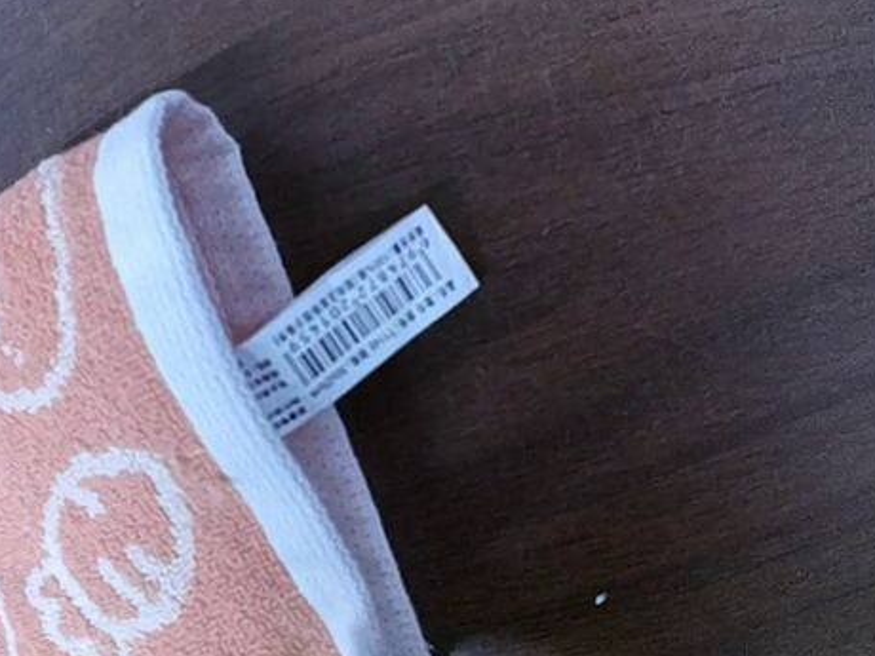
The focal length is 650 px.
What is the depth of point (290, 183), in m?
0.107
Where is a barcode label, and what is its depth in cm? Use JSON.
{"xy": [356, 318], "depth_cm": 9.4}
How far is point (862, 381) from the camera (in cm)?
8.4
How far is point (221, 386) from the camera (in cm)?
8.2
